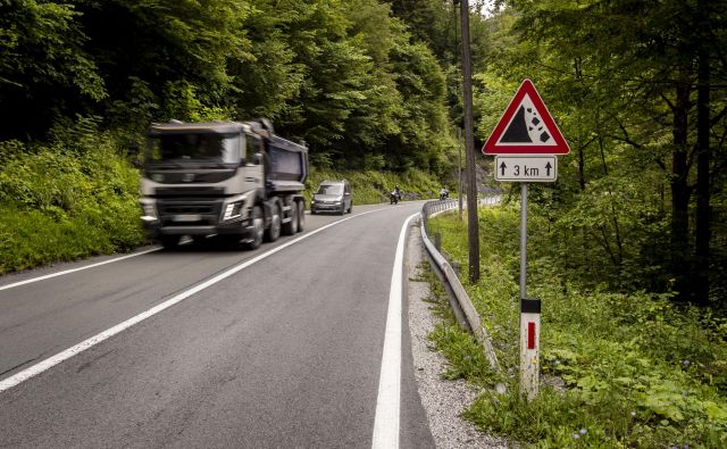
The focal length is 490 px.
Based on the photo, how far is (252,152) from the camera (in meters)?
12.3

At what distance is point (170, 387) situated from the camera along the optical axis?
4055 mm

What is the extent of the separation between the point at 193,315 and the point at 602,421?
4.71 m

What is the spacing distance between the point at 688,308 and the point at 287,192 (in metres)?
11.3

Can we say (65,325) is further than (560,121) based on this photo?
No

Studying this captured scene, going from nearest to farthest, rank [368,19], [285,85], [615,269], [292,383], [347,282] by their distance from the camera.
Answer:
[292,383], [347,282], [615,269], [285,85], [368,19]

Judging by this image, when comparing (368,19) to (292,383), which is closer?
(292,383)

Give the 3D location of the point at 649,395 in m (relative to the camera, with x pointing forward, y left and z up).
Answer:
(3.90, -2.28, -1.36)

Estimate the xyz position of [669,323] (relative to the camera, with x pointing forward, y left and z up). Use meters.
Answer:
(7.71, -4.83, -1.56)

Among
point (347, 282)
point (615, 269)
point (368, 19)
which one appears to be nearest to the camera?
point (347, 282)

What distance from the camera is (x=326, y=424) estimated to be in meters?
3.49

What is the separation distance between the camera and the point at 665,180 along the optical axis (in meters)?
9.97

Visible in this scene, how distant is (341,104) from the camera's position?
35562 mm

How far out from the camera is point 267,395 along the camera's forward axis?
394cm

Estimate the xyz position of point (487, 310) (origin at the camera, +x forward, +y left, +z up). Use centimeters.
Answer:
(661, -168, -117)

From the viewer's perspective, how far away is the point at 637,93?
9.46m

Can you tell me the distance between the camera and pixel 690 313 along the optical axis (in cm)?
796

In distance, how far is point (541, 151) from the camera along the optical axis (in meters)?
4.11

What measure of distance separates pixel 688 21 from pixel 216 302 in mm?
7751

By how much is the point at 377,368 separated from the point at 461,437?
1.34 metres

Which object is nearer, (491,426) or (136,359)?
(491,426)

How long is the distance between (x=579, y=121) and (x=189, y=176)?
893 centimetres

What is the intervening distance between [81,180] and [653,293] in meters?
13.2
